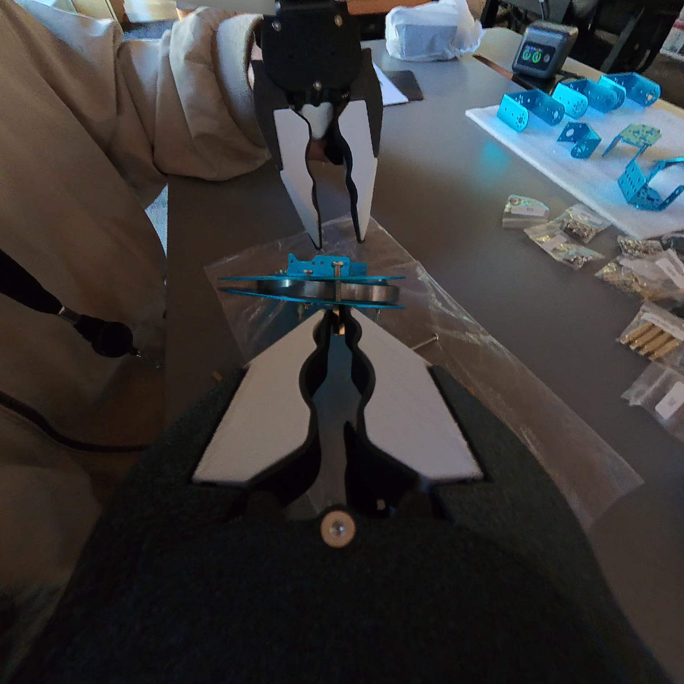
- Tell me the distance from the camera to the white board at x=522, y=147. Answer in a sentence.
- The camera is separated from the white board at x=522, y=147 by 384mm.
- Tell me the distance from the camera to the spot at x=475, y=32. Tell me briefly.
- The camera is separated from the spot at x=475, y=32 by 546mm.
- Tell me the distance from the camera to the spot at x=164, y=459. Tell me briefly.
- The camera is separated from the spot at x=164, y=459 by 67mm.
- Tell me the distance from the camera to the spot at x=213, y=70. Tell me briefly.
- The camera is separated from the spot at x=213, y=70 by 294mm.
- Tell me the distance from the camera to the spot at x=673, y=70. Tell me briefly.
- The camera is separated from the spot at x=673, y=70 by 2656mm.
- Tell me the distance from the camera to the spot at x=59, y=313. Tell me briefly.
- The camera is separated from the spot at x=59, y=313 by 223mm.
- How far away does the spot at x=611, y=554 sit from the point where this was shot? Answer in a sentence.
- The estimated depth of the spot at x=611, y=554 from the camera is 158mm.
